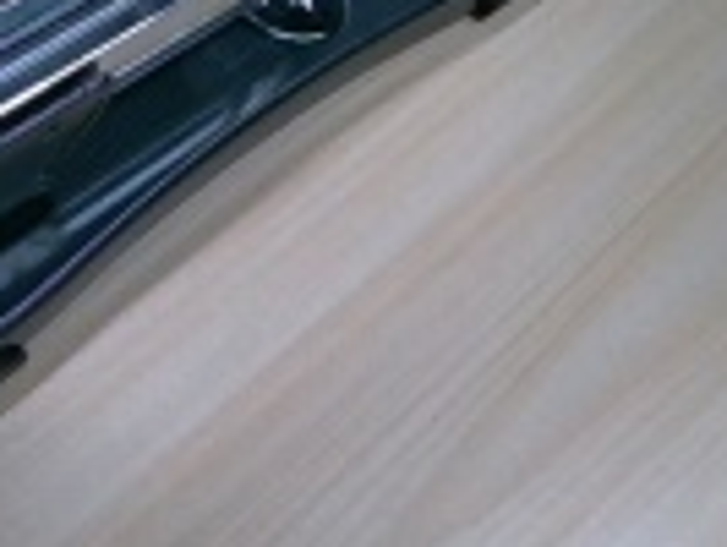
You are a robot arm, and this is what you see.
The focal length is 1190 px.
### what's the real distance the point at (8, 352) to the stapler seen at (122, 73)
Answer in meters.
0.049m

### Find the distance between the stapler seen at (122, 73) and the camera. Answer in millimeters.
189mm

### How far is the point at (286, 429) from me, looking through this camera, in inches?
8.3in

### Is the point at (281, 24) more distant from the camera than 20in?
Nope

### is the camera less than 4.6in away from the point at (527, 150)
Nope

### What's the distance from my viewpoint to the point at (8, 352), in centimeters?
19.2cm

